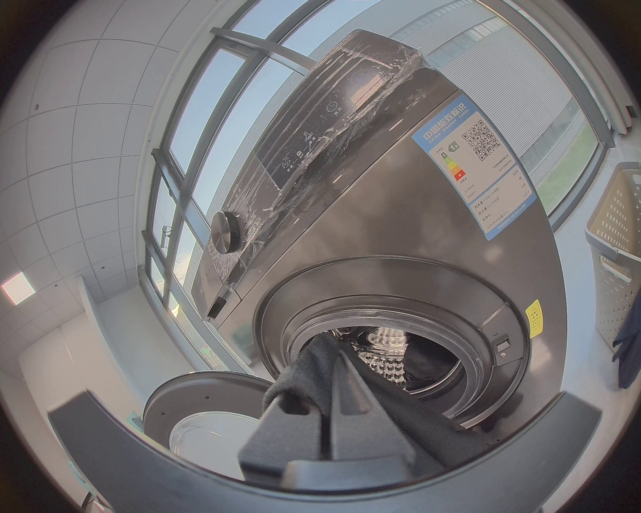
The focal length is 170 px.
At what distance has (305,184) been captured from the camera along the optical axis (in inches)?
6.23

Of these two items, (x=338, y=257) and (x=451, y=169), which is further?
(x=338, y=257)

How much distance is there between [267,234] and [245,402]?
1.133 ft

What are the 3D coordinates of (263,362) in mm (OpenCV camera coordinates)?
(-125, 232, 329)

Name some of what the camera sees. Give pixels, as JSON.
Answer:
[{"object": "pale laundry basket", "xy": [617, 228]}, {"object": "dark blue cloth", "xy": [627, 355]}]

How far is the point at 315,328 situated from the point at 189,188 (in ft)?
6.292

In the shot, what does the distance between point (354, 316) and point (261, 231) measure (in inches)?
5.84

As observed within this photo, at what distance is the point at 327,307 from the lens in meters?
0.218

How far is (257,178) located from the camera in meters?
0.182

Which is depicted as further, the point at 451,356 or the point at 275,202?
the point at 451,356

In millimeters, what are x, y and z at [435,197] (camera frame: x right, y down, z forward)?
(95, -48, 123)

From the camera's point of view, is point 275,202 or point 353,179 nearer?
point 353,179

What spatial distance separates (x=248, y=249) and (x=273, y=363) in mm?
264

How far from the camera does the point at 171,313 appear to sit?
8.898ft

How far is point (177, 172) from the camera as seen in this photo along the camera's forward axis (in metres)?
1.405

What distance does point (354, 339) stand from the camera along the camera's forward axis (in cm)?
59.6

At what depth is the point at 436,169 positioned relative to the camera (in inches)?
4.54

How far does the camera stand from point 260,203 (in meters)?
0.185
